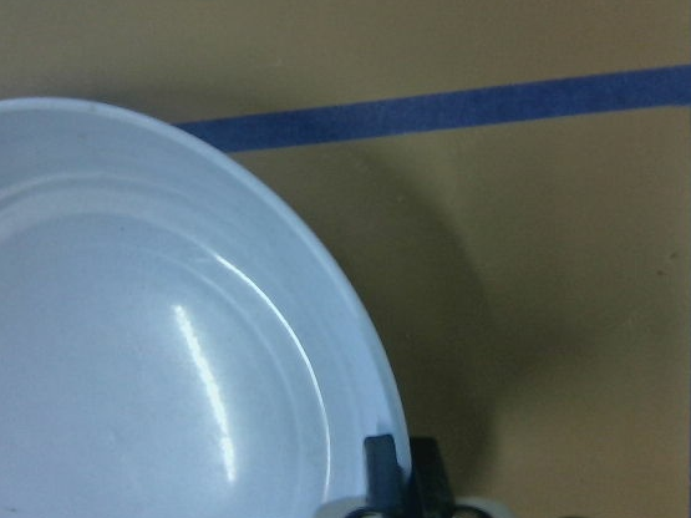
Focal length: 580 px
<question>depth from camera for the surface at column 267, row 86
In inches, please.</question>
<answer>6.4</answer>
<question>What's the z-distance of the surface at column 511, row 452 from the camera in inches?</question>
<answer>6.8</answer>
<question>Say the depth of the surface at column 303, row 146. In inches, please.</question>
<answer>6.5</answer>
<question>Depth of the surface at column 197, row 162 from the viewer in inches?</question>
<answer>6.3</answer>
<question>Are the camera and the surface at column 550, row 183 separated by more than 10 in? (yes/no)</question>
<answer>No.</answer>
